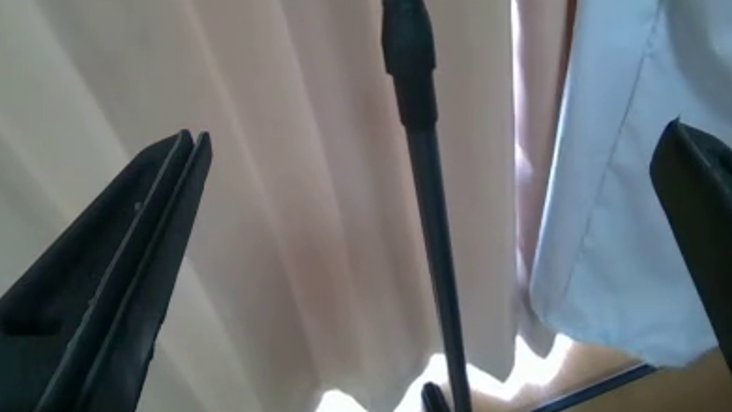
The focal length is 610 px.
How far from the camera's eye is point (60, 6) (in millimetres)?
457

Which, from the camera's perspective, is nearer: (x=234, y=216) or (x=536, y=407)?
(x=234, y=216)

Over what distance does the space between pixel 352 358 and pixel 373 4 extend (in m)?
0.578

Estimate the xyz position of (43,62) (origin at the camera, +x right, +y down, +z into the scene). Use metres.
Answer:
(-0.254, -0.114, 0.483)

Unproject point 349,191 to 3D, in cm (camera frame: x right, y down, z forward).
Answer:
(-2.1, -1.8, 70.4)

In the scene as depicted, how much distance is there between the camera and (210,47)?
57.3cm

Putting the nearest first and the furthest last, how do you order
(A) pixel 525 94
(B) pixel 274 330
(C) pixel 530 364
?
(A) pixel 525 94 → (B) pixel 274 330 → (C) pixel 530 364

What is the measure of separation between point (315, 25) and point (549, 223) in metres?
0.360

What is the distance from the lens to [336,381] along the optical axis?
1.063 meters

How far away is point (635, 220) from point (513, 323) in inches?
12.33

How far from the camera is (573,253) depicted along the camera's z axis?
73.4 centimetres

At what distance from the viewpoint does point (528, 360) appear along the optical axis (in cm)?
109.2

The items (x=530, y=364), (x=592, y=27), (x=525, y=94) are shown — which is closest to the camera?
(x=592, y=27)

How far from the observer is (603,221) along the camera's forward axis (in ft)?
2.244

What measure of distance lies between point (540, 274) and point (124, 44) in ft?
1.803

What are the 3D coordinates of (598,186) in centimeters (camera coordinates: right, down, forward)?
(24.7, -2.2, 65.4)

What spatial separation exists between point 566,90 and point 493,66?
7.7 centimetres

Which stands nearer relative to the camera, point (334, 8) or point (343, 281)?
point (334, 8)

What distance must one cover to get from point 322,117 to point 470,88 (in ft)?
0.534

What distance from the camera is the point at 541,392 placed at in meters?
1.060

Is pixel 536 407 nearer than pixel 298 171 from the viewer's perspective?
No

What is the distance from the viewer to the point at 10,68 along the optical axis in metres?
0.500

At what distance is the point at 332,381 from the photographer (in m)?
1.063
